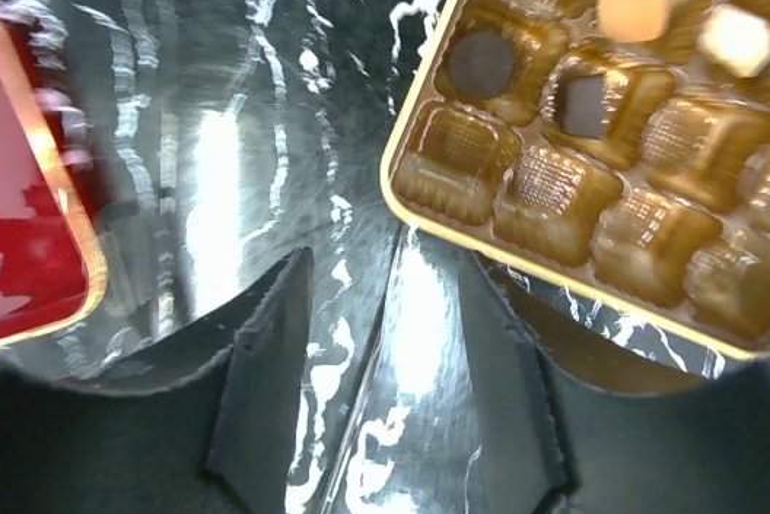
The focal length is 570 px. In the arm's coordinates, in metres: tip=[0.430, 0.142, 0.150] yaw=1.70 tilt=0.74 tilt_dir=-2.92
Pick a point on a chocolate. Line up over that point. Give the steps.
Chocolate: at (480, 67)
Going straight down, the gripper lands at: (403, 211)
Offset right in the image ~ 0.031 m
Offset up in the image ~ 0.057 m
Image right, in the arm's axes = (cos(yaw), sin(yaw)) = (cos(1.70), sin(1.70)) = (-0.129, 0.992)
Image up, in the arm's axes = (-sin(yaw), cos(yaw)) = (-0.992, -0.129)
Move = offset right * image right + offset up * image up = 0.031 * (-0.129, 0.992) + 0.057 * (-0.992, -0.129) = (-0.061, 0.023) m
Target = tip + move = (0.430, 0.142) + (-0.061, 0.023) = (0.369, 0.165) m
Distance to move = sqrt((-0.061)**2 + 0.023**2) = 0.065 m
Lined up before moving (within 0.02 m)? 0.065 >= 0.02, so no
